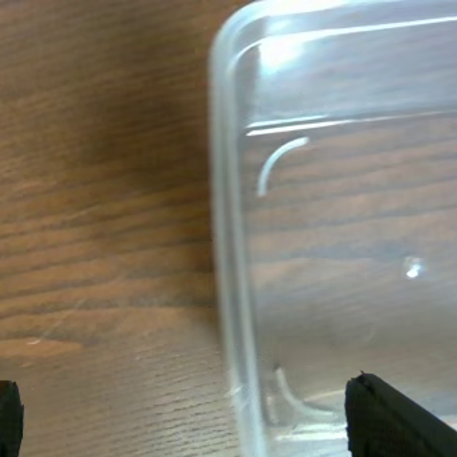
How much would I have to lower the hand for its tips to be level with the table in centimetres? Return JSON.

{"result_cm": 13.7}

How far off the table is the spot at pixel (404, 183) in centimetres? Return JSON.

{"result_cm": 0.0}

